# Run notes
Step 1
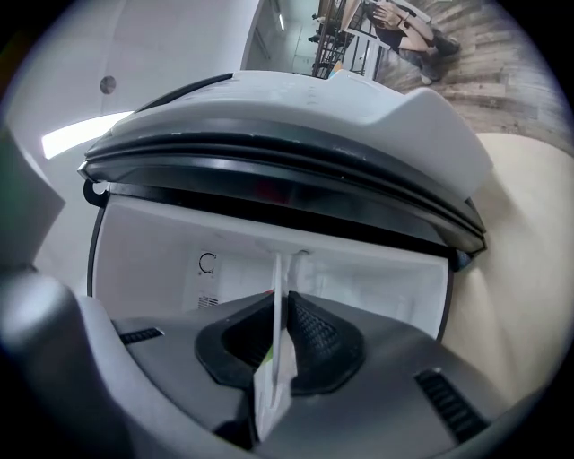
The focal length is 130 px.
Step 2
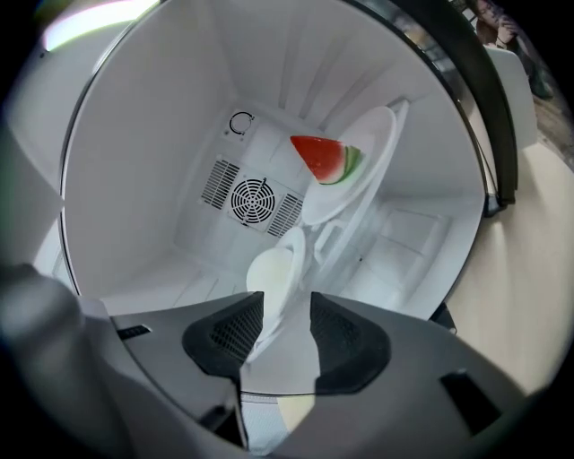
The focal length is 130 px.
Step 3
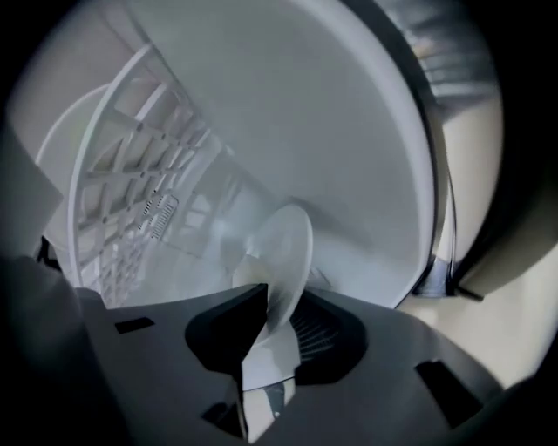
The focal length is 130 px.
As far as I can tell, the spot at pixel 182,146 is 6.0 in from the camera.
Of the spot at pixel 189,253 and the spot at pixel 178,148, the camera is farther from the spot at pixel 189,253.
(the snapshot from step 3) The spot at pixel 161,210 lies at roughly 6.9 in from the camera.
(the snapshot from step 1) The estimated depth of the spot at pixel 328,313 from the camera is 2.8 in.
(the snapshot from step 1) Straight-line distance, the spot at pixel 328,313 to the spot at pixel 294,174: 3.1 in.
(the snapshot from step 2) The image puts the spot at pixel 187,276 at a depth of 8.7 in.
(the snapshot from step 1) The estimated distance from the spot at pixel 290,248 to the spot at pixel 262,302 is 2.1 in.
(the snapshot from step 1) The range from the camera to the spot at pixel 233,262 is 11.3 in.
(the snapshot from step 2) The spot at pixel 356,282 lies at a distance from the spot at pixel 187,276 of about 13.3 in.
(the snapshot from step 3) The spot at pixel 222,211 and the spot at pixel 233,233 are 1.7 in apart.
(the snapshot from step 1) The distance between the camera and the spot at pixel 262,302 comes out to 3.4 in.
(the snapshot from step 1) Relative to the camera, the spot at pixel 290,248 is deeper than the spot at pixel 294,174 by 2.7 in.
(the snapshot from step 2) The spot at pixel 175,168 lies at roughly 6.8 in from the camera.
